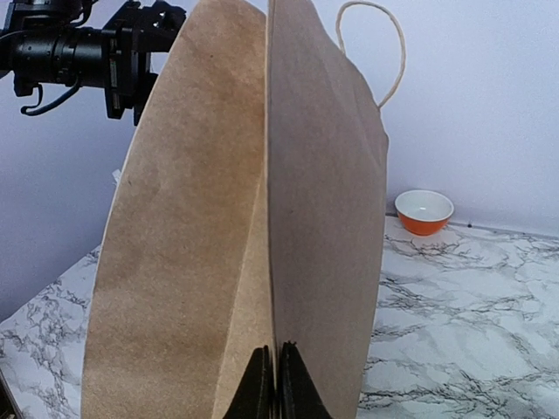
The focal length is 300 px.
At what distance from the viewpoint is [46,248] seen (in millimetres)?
599

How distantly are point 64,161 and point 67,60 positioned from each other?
54.6 cm

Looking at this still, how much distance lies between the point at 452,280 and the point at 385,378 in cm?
21.1

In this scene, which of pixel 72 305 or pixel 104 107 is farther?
pixel 104 107

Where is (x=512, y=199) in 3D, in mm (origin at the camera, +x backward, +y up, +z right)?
(-480, 16, 488)

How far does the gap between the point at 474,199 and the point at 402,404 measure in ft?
1.447

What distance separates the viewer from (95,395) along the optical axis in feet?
0.338

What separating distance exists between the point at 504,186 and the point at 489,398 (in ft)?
1.357

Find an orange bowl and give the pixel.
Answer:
[425, 212]

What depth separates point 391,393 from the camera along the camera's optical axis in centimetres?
29.1

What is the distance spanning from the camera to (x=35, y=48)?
18.6cm

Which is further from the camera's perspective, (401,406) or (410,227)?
(410,227)

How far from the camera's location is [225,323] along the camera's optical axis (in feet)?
0.405

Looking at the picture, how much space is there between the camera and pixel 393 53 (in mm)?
483

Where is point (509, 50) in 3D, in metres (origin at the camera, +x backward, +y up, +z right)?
(-0.362, 0.274, 0.414)

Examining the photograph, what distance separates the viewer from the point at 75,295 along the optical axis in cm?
52.7

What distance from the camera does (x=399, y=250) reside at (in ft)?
1.681

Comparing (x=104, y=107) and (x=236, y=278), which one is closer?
(x=236, y=278)
